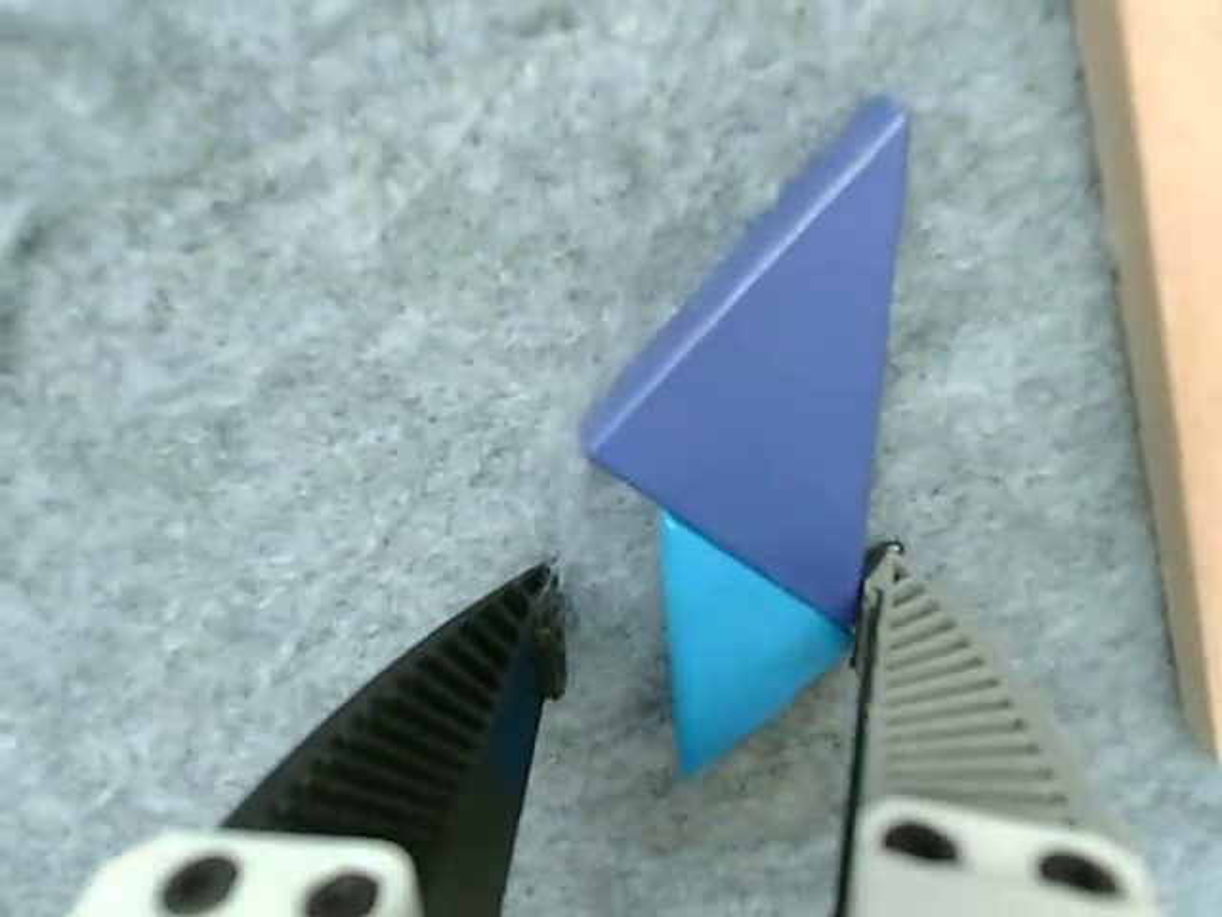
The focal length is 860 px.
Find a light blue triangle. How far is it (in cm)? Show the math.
Pixel: (736, 652)
Opposite edges: (666, 644), (843, 629)
Apparent size = √((843 − 666)² + (644 − 629)²) = 178 px
Actual size ≈ 2.3 cm
Depth = focal length × actual size ÷ apparent size = 860 × 2.3 ÷ 178 = 11.1 cm
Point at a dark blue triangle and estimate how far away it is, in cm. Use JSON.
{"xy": [774, 402], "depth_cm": 9.4}
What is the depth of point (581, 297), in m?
0.10
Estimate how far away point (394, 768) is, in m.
0.09
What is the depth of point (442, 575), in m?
0.12
